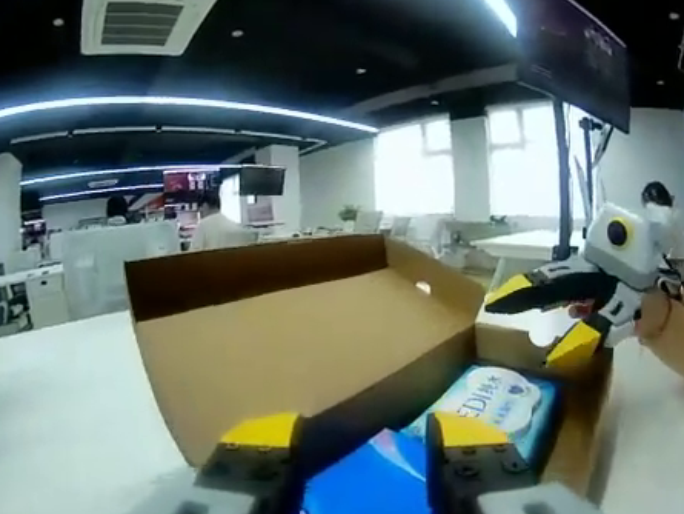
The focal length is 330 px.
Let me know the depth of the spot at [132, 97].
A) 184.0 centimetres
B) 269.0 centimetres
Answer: B) 269.0 centimetres
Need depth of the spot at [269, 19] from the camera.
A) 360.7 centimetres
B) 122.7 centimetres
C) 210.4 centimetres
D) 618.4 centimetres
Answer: C) 210.4 centimetres
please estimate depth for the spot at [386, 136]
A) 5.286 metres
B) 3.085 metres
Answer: A) 5.286 metres
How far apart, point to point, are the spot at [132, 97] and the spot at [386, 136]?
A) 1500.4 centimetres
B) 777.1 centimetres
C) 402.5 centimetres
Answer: C) 402.5 centimetres
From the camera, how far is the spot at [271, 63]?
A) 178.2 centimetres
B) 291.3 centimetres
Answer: B) 291.3 centimetres
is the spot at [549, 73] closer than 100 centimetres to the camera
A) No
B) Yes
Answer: B) Yes
